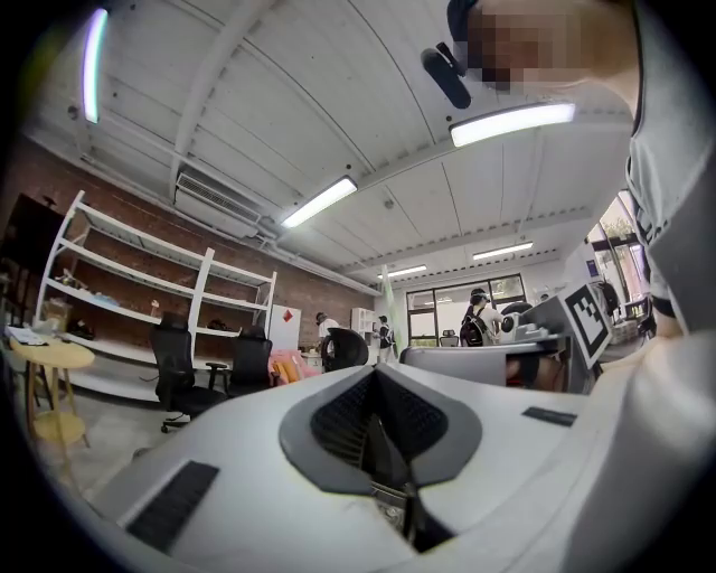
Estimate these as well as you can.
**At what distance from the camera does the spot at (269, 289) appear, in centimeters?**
230.8 cm

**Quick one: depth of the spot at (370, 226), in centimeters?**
256.3 cm

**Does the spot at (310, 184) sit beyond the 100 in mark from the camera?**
no

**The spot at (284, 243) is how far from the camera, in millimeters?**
3017 mm

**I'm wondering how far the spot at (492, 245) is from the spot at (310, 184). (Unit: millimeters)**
3379 mm

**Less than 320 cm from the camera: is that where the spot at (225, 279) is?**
yes

